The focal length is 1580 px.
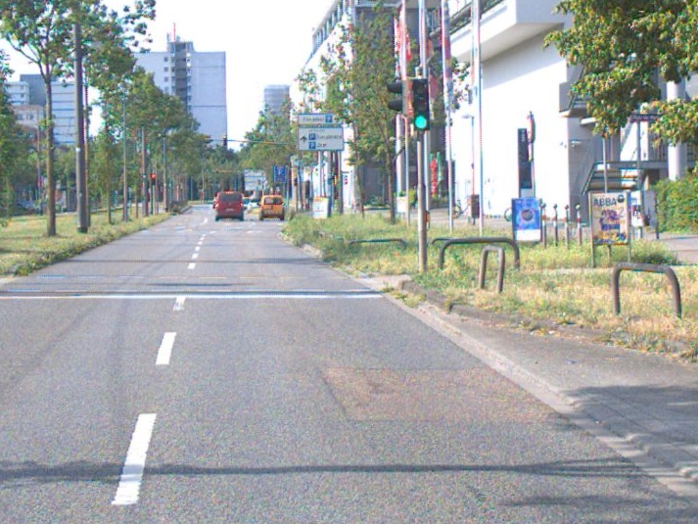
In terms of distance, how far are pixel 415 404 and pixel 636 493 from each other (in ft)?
10.9

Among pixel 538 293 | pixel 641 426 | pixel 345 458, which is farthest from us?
pixel 538 293

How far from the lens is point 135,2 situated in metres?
48.4

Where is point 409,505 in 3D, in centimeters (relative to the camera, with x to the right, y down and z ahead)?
(30, 115, 788)

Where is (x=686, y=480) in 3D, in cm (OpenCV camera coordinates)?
(178, 110, 844)

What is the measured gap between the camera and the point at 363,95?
60.0 m

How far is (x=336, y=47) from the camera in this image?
2391 inches

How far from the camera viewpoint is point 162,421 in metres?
10.5

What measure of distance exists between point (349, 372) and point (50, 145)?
3567cm

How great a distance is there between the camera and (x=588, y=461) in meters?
9.10

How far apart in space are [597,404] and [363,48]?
1945 inches

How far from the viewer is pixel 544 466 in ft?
29.2

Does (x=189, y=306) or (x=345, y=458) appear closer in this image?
(x=345, y=458)

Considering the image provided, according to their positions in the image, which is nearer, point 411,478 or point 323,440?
point 411,478

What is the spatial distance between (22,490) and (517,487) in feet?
8.48

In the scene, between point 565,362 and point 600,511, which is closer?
point 600,511

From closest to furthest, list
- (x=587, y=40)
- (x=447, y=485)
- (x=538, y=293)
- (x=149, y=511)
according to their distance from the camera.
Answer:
(x=149, y=511)
(x=447, y=485)
(x=538, y=293)
(x=587, y=40)

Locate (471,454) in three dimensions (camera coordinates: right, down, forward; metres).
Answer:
(0.71, 1.07, 9.27)

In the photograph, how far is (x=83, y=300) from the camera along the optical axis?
2164 cm

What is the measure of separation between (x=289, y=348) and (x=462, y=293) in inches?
201

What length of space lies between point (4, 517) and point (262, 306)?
1310cm

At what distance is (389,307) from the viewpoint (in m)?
20.4

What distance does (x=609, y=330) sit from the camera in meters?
15.2
